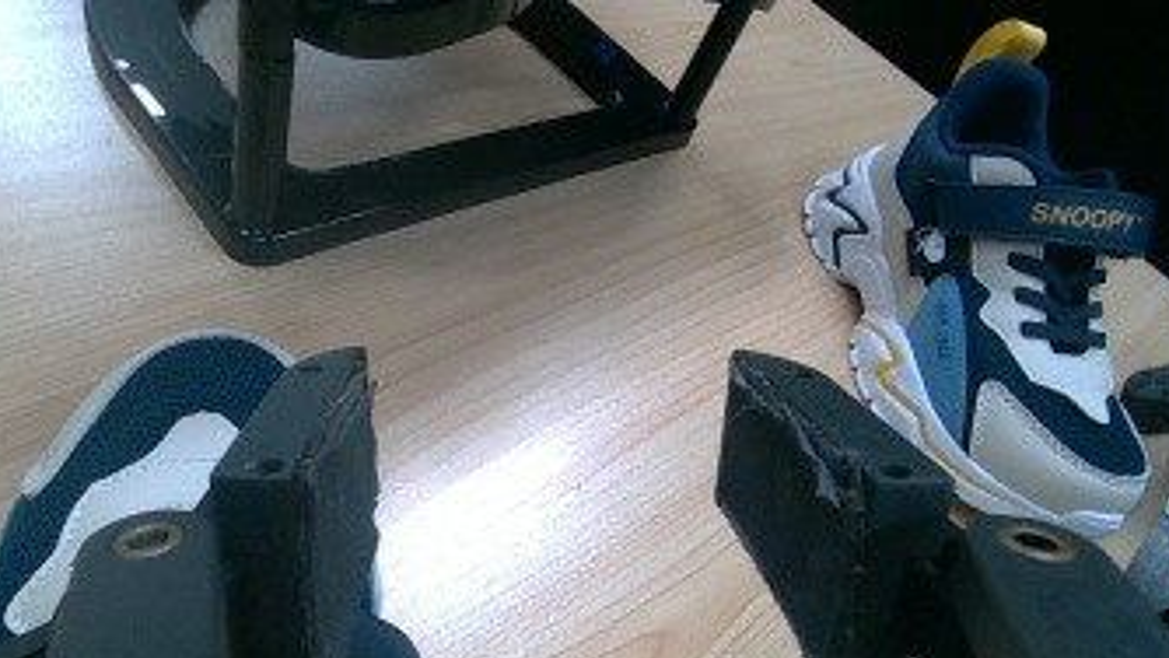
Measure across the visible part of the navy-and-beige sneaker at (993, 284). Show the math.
Real span ≈ 18.0 cm
Edge pixels: (880, 148), (1146, 468)
Apparent span = √((1146 - 880)² + (468 - 148)²) = 416 px
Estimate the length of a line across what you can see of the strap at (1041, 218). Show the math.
Real span ≈ 2.1 cm
Edge pixels: (1039, 241), (1046, 185)
Apparent span = √((1046 - 1039)² + (241 - 185)²) = 56 px
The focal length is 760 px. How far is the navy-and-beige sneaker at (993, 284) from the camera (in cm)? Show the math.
Distance = focal length × real span / apparent span = 760 × 18.0 / 416 = 32.9 cm
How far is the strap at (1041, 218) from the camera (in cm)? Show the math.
Distance = focal length × real span / apparent span = 760 × 2.1 / 56 = 28.5 cm
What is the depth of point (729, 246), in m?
0.368
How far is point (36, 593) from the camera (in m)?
0.134
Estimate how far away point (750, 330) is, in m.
0.335
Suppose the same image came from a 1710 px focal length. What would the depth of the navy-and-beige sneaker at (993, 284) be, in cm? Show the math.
Distance = focal length × real span / apparent span = 1710 × 18.0 / 416 = 74.0 cm
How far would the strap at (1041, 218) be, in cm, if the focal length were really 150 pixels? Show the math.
Distance = focal length × real span / apparent span = 150 × 2.1 / 56 = 5.6 cm
